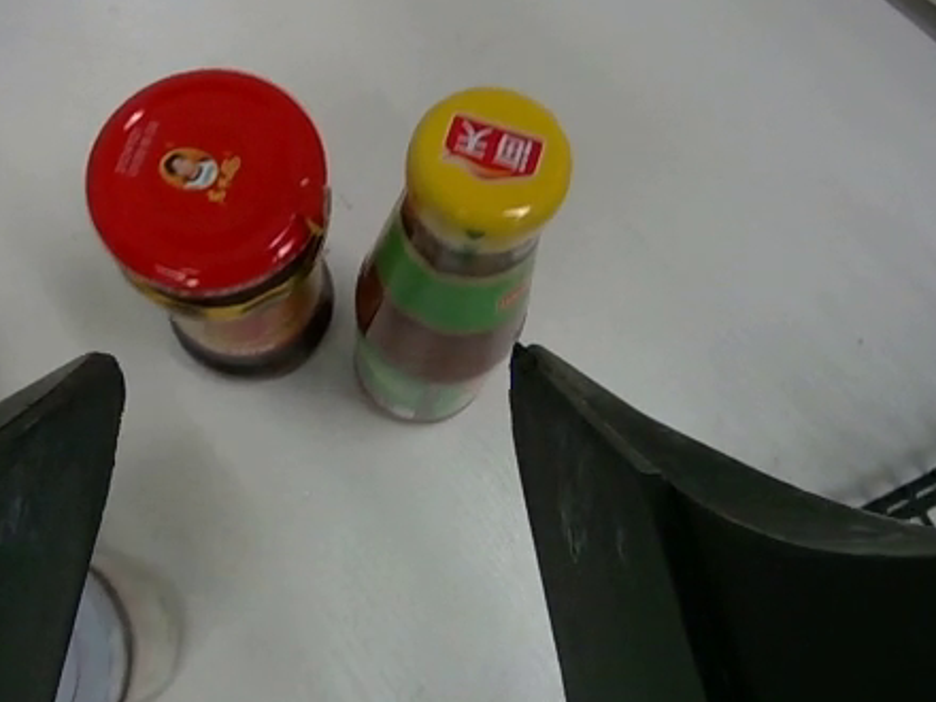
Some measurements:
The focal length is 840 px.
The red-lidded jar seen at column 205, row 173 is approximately 6.1 centimeters in width.
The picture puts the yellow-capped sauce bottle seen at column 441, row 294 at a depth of 19.9 centimeters.
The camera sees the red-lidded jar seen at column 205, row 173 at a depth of 22.4 centimeters.
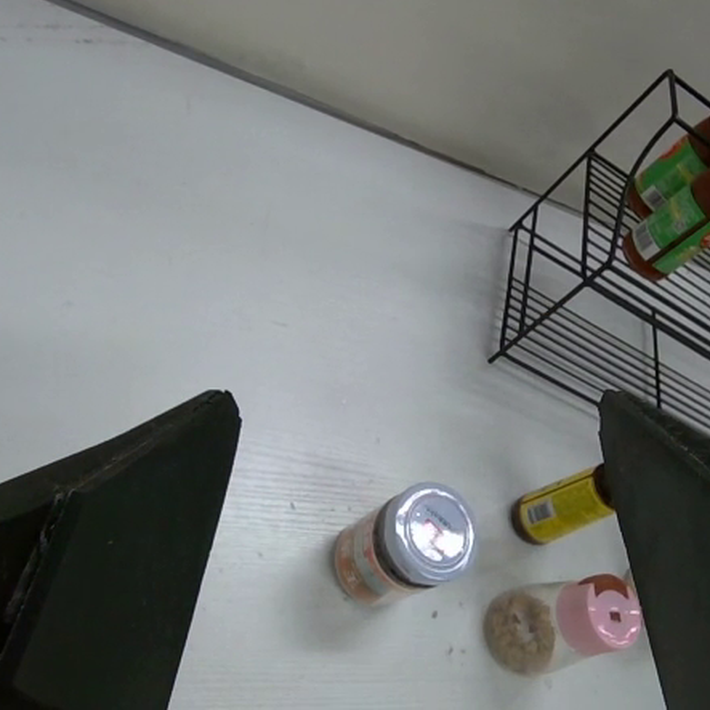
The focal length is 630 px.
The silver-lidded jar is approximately 5.5 centimeters in width.
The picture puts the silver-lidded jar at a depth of 37.0 centimeters.
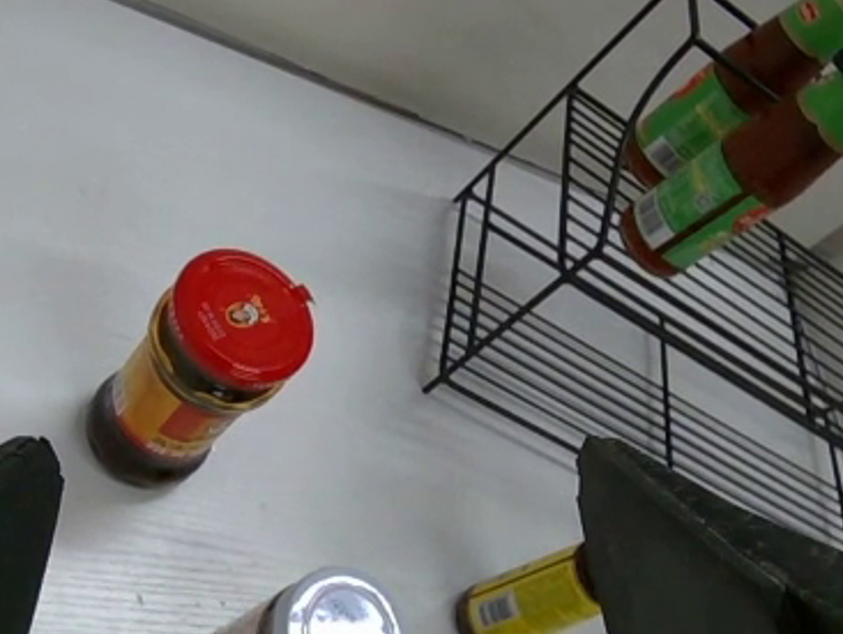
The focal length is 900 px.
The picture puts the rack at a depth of 93.5 centimeters.
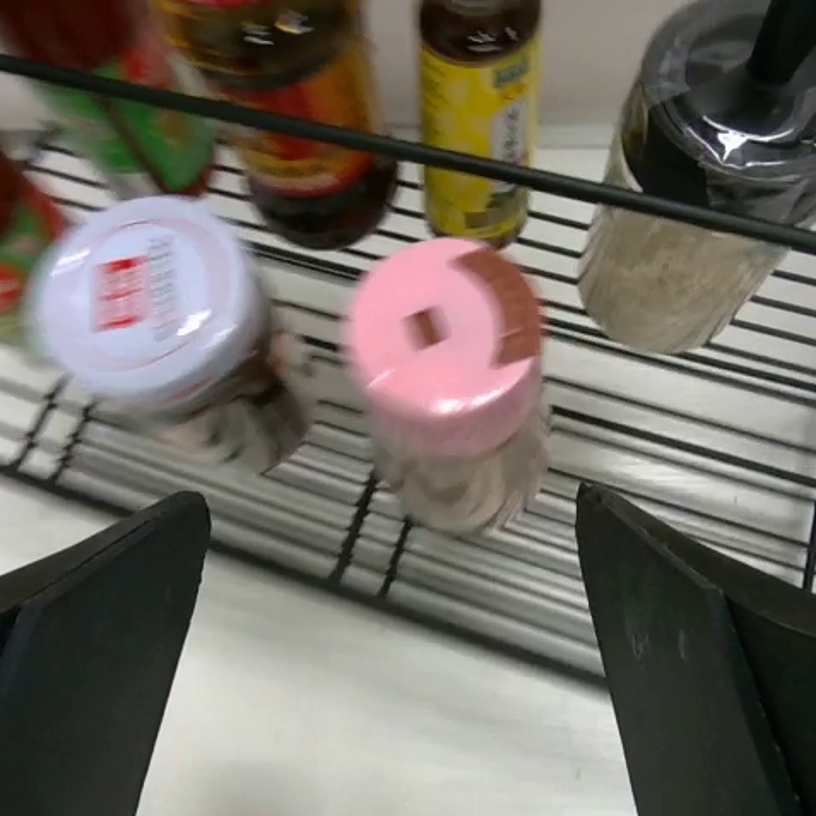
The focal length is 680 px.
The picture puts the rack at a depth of 39.2 centimeters.
